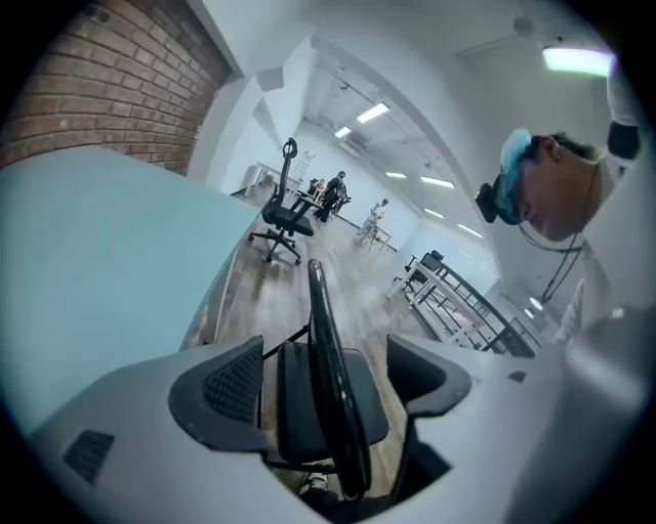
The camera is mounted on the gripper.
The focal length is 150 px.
Determine the distance from pixel (x=236, y=266) to pixel (x=329, y=275). Report lengths in cm. Just the number.
124
which is nearer, pixel (x=236, y=266) or pixel (x=456, y=157)
pixel (x=236, y=266)
Between pixel (x=276, y=293) and pixel (x=402, y=303), which is nearer the lens?
pixel (x=276, y=293)
How far back from the lens is pixel (x=246, y=279) in cm? Just the number.
123
If you measured straight from pixel (x=195, y=175) to pixel (x=246, y=279) with a ruler, what would you get in cm? Just the number.
108
Depth estimate for pixel (x=195, y=175), please. Report lengths in cm. Just the number.
103
